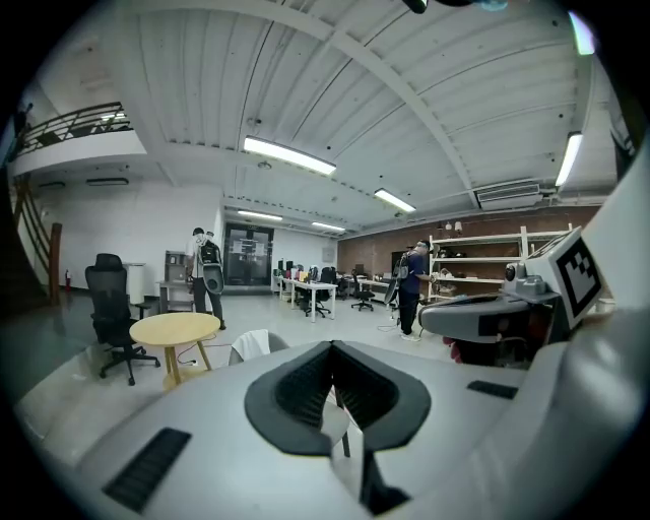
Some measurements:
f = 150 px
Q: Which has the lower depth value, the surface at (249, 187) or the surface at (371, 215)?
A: The surface at (249, 187)
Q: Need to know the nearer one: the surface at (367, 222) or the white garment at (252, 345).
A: The white garment at (252, 345)
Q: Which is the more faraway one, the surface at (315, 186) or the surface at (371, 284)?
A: The surface at (371, 284)
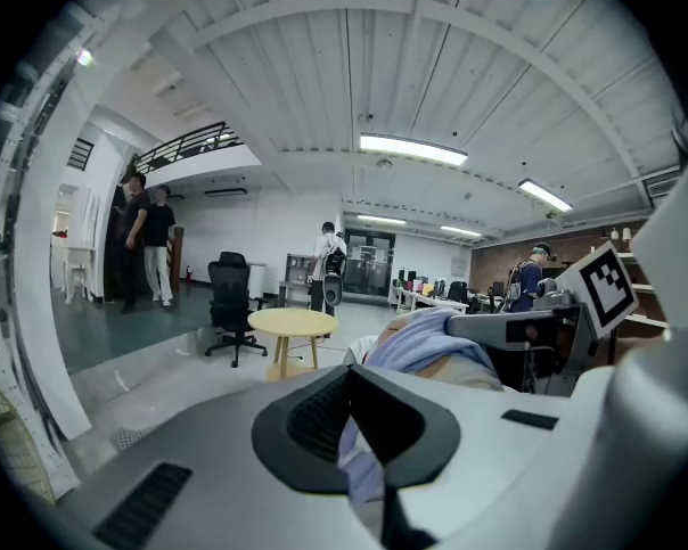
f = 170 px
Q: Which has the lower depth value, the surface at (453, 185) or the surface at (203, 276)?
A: The surface at (453, 185)
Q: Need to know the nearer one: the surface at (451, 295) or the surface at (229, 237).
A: The surface at (451, 295)
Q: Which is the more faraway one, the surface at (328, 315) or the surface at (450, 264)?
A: The surface at (450, 264)
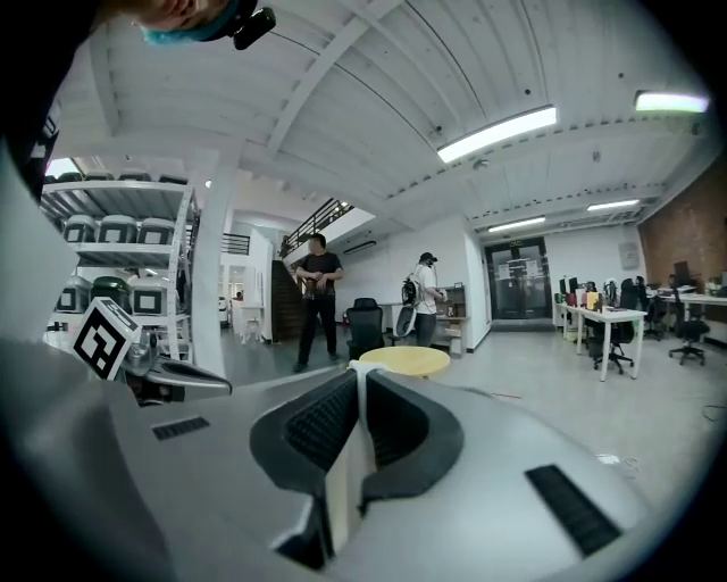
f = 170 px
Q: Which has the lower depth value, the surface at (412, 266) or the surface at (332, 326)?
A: The surface at (332, 326)
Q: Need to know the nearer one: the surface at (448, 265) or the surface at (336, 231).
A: The surface at (448, 265)
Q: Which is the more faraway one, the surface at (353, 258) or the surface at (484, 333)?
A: The surface at (353, 258)
